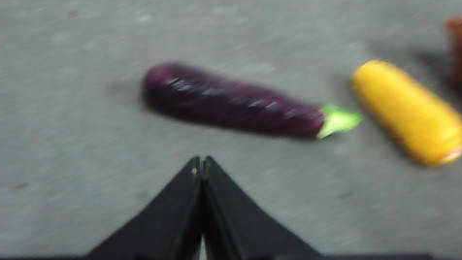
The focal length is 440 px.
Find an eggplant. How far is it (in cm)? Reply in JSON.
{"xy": [230, 101], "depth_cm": 34.3}
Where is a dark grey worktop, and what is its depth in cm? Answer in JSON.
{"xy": [11, 92], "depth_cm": 34.0}
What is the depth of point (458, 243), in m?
0.297
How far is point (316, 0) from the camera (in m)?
0.658
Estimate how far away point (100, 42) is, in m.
0.433
